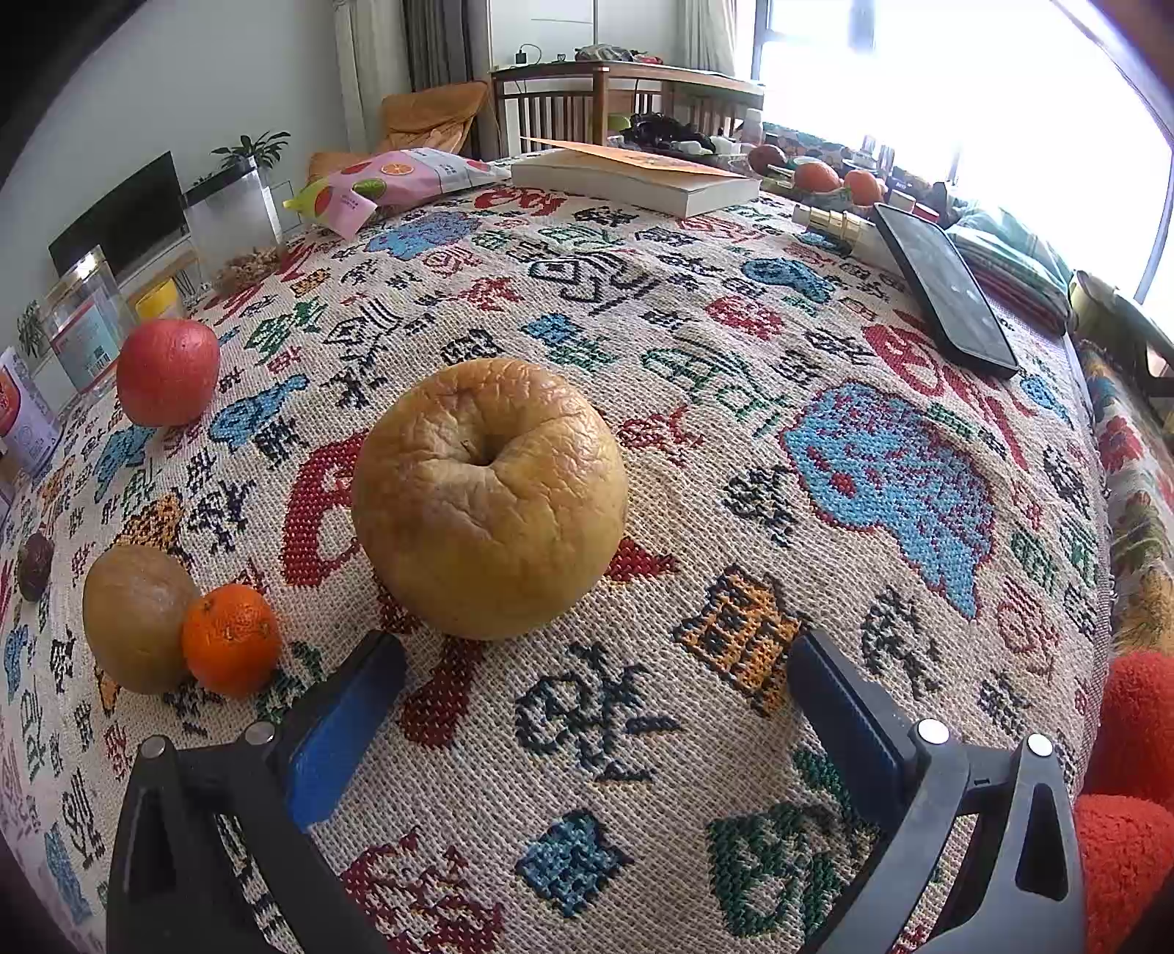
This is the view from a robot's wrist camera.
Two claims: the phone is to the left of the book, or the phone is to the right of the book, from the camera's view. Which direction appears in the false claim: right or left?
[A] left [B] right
A
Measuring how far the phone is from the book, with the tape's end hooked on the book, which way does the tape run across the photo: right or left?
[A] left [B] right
B
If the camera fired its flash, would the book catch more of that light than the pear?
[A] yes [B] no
B
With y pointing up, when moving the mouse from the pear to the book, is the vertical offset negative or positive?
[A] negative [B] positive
B
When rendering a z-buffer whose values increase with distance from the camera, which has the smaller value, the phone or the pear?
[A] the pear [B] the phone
A
